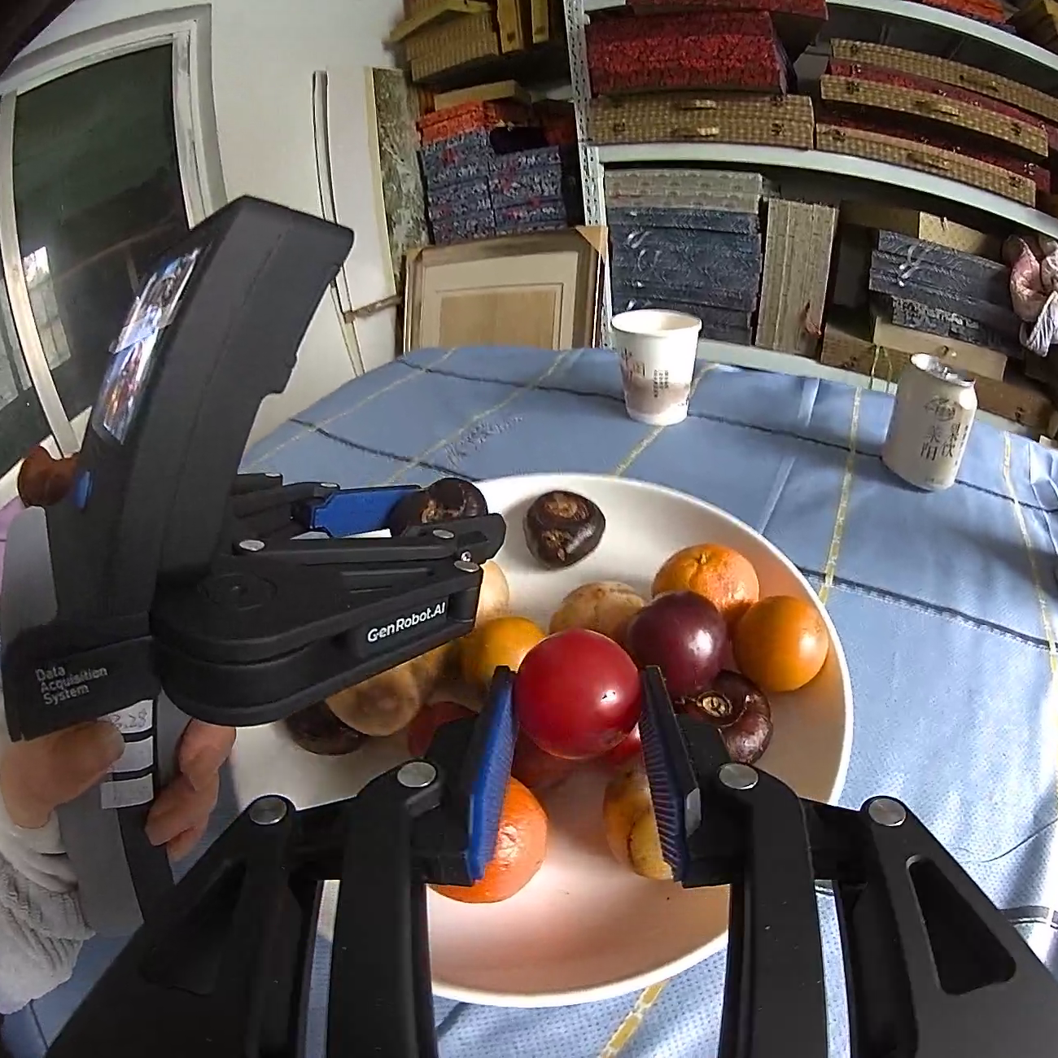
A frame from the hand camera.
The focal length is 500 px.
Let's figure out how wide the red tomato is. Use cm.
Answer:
2.9
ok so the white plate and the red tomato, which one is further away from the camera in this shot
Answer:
white plate
